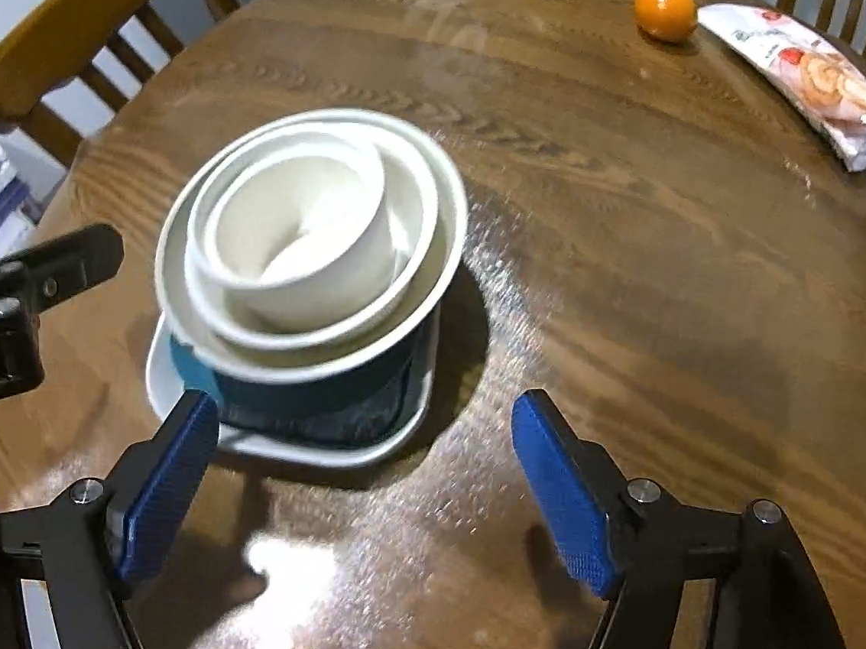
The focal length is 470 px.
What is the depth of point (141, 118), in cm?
40.1
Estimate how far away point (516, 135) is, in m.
0.295
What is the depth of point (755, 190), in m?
0.236
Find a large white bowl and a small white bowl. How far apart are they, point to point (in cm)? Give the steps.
Large white bowl: pixel (254, 366), depth: about 17.7 cm
Small white bowl: pixel (296, 245), depth: about 23.2 cm
Gap across the image: about 5.0 cm
Depth gap = 23.2 - 17.7 = 5.5 cm
Straight-line distance = sqrt(gap across the image^2 + depth gap^2) = sqrt(5.0^2 + 5.5^2) = 7.4 cm
